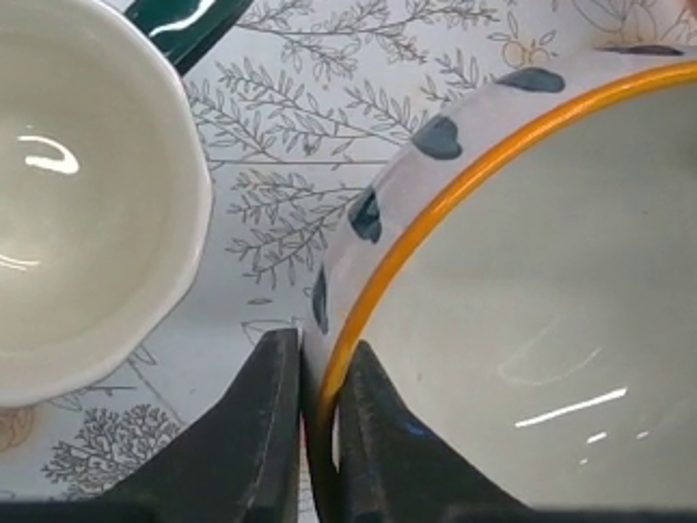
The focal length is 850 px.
What's the distance from my viewpoint to the patterned bowl near [648, 292], in metres? A rough figure will do.
0.17m

Let me check the distance from the patterned bowl near [648, 292] to point [149, 355]. (Unit: metres) A rough figure will do.
0.17m

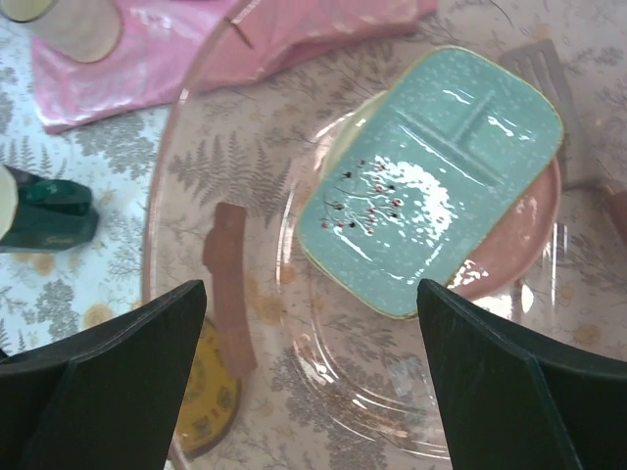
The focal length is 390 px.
What's the distance from my viewpoint to the pink-and-cream plate near [520, 245], in metres? A rough figure will do.
0.34m

Let me check the distance from point [6, 191] to the bin near [162, 225]. (Unit: metres) A rough figure will do.
0.20m

